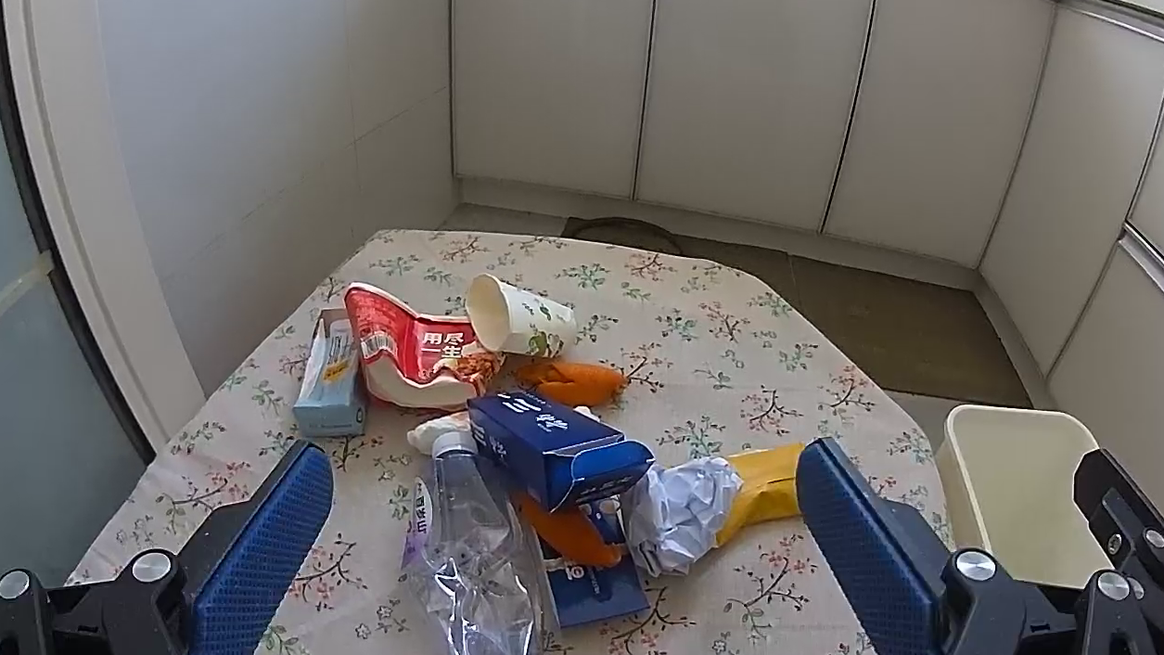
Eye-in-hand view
the paper cup depth value: 43.2 cm
approx. length of the paper cup: 9.5 cm
